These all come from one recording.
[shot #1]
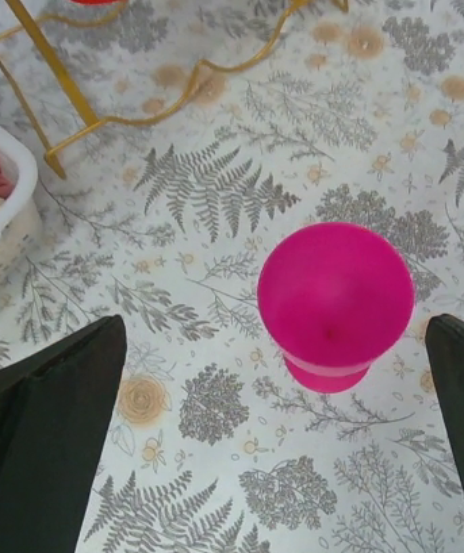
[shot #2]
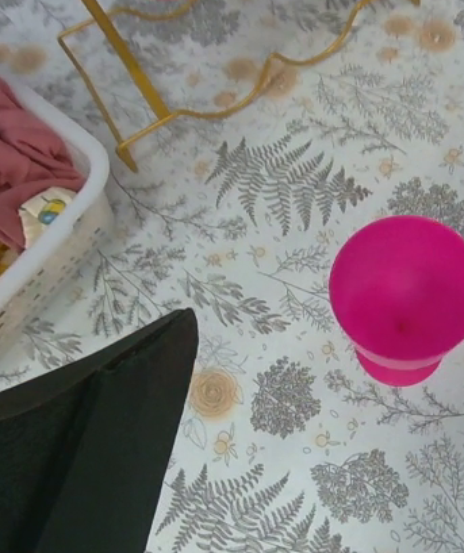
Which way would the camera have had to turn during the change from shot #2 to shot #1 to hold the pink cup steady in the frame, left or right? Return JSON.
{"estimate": "left"}
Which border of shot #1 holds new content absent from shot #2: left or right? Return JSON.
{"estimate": "right"}
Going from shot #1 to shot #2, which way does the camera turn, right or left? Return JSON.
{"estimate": "left"}
